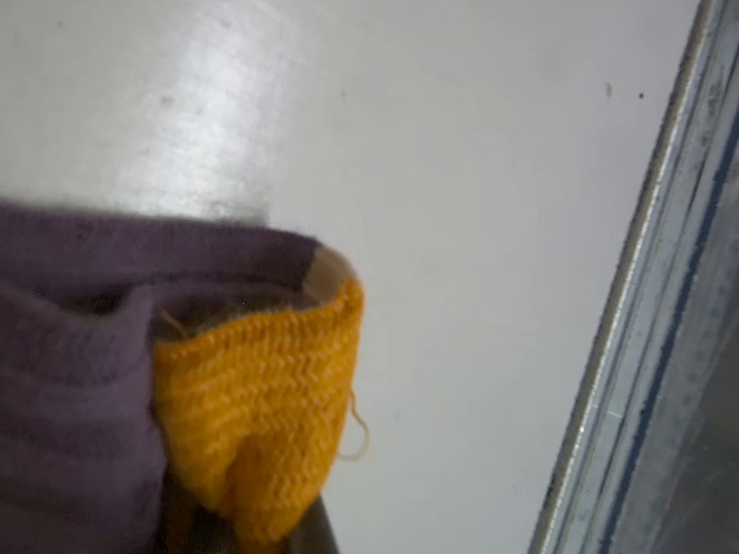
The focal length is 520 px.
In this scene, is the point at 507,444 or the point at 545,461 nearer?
the point at 507,444

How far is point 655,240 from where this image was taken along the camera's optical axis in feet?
0.80

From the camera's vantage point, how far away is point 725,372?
35.8 centimetres

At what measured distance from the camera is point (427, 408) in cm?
15.8

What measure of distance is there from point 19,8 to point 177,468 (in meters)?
0.07

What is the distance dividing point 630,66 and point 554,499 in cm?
15.8

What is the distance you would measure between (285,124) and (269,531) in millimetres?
65

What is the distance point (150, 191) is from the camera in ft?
0.27

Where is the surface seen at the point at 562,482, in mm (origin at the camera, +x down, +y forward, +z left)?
(76, 239, -73)

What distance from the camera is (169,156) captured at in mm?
82

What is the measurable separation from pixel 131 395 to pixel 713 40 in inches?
10.07

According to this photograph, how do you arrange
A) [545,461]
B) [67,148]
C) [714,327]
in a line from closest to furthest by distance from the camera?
1. [67,148]
2. [545,461]
3. [714,327]

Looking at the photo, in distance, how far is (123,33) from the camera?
0.07m

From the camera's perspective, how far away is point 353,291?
90 mm

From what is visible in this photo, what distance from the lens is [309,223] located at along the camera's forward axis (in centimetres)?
10.8

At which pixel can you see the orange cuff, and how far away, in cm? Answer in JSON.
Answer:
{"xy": [259, 383], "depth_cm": 8.1}

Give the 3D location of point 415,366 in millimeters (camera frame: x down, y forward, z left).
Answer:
(22, 149, -11)

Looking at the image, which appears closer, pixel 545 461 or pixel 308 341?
pixel 308 341
